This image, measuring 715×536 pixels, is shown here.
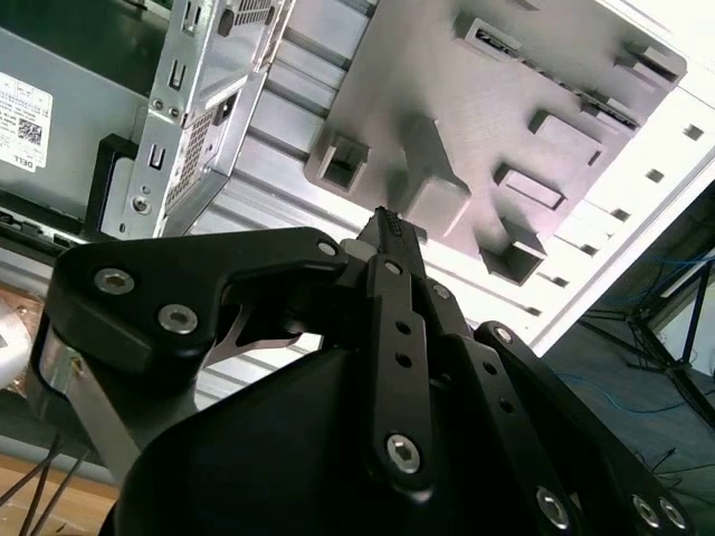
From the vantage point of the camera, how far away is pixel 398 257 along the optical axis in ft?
0.454

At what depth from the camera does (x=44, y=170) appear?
21.2cm

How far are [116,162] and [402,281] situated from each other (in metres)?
0.152

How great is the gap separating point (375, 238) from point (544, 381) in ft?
0.224

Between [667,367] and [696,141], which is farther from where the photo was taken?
[667,367]

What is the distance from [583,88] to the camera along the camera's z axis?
0.323 metres

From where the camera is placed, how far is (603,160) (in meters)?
0.348

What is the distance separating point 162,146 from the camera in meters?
0.190

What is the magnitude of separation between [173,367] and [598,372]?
1.805 meters

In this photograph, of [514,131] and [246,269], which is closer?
[246,269]

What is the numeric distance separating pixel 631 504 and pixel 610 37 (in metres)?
0.328

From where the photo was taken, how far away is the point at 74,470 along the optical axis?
25.17 inches

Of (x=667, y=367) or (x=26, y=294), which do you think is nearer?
(x=26, y=294)

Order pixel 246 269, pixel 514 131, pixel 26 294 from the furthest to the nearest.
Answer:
pixel 26 294
pixel 514 131
pixel 246 269

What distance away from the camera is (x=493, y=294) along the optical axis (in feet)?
1.419

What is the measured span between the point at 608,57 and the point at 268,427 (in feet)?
1.164

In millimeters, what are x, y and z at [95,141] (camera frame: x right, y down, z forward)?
(-121, -57, 203)

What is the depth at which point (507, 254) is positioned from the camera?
0.395 m

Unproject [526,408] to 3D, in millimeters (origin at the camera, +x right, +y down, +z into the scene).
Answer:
(41, 35, 107)

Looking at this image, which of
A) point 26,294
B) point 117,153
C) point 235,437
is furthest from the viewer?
point 26,294

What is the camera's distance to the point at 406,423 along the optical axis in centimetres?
7.1

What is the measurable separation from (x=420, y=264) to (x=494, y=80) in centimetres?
23.8

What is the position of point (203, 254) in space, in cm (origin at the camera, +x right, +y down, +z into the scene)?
(-3.2, -0.2, 9.4)
